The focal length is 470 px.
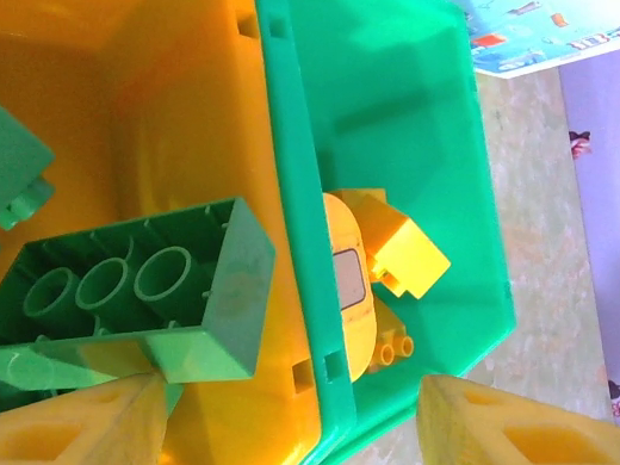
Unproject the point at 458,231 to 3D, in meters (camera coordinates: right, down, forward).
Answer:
(0.064, 0.000, 0.207)

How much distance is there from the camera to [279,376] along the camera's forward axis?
112 millimetres

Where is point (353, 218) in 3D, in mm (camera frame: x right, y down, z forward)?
(15, -5, 167)

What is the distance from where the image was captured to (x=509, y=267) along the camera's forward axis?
0.393 m

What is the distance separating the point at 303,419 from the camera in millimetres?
114

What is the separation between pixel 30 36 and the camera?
0.144 meters

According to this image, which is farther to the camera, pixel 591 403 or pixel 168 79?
pixel 591 403

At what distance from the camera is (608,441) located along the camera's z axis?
0.216 ft

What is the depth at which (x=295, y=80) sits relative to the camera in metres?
0.124

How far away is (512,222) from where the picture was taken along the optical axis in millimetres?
405

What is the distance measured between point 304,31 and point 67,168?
0.329 feet

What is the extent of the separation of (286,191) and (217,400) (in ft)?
0.203

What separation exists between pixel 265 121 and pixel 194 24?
0.033m

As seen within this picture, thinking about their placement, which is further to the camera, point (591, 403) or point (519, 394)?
point (591, 403)

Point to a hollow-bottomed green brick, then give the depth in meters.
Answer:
[130, 305], 0.092 meters

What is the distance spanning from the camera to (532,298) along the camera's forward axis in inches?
16.46

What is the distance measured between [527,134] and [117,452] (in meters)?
0.469

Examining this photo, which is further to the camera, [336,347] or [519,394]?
[519,394]
